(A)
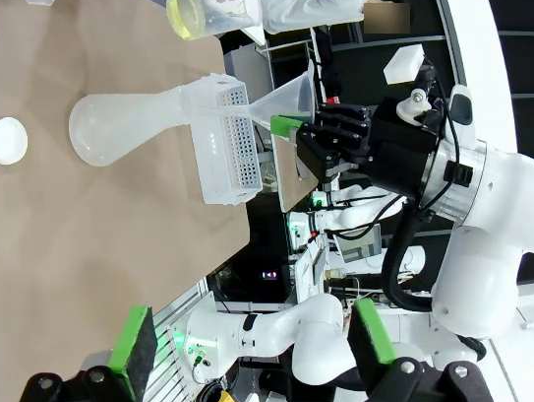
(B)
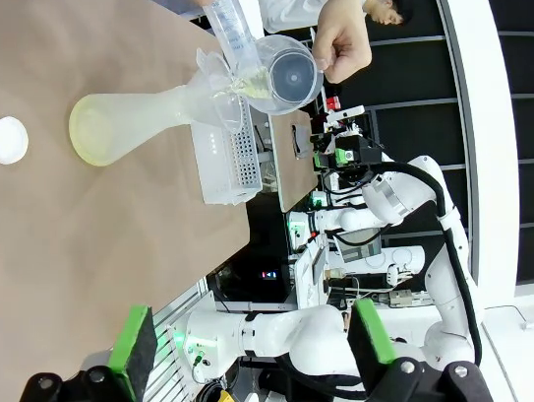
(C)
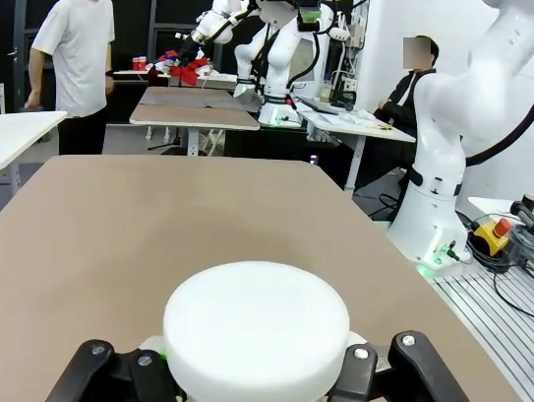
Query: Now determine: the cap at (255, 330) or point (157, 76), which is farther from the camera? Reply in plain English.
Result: Point (157, 76) is deeper.
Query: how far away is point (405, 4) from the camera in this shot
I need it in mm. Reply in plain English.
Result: Point (405, 4) sits about 3381 mm away.
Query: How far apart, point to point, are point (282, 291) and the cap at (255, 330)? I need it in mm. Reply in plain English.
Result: I'd say 19 mm.
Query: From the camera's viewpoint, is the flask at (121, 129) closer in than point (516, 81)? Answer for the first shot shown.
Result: Yes
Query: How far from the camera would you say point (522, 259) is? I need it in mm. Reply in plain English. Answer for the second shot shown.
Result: About 4076 mm from the camera.
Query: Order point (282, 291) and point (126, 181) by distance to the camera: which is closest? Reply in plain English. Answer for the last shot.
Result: It's point (282, 291).
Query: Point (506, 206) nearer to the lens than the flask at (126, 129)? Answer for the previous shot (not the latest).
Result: No
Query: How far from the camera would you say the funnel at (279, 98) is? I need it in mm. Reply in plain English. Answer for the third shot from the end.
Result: Approximately 400 mm.
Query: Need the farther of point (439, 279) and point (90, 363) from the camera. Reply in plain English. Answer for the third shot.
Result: That's point (439, 279).
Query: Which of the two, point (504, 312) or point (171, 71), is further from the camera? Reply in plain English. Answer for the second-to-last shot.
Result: Point (504, 312) lies farther out.
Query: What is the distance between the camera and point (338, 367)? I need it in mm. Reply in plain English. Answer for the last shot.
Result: I'd say 88 mm.
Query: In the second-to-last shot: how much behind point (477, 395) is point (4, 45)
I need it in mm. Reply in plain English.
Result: 228 mm.
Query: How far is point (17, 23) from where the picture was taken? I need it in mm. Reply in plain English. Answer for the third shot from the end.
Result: Point (17, 23) sits about 326 mm away.
